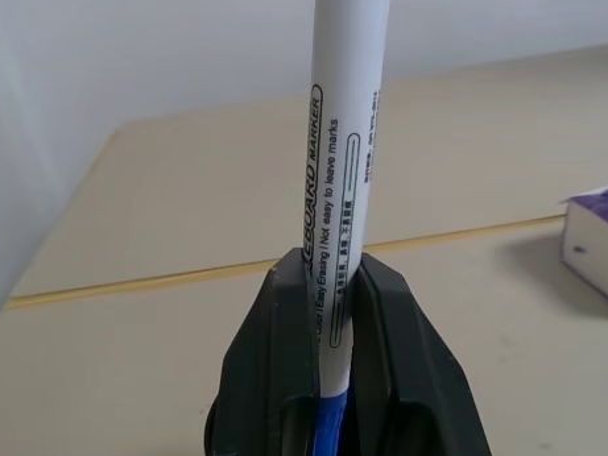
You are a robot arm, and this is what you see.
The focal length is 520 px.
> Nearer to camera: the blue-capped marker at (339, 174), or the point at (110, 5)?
The blue-capped marker at (339, 174) is closest.
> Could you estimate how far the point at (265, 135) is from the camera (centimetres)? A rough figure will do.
80 cm from the camera.
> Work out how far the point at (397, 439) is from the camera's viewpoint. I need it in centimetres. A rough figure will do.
Looks like 8 cm.
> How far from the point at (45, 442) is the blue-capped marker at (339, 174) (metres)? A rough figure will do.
That's roughly 0.32 m.
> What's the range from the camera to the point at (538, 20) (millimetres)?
Estimated at 1150 mm.
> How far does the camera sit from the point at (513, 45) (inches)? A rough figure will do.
46 in or so.
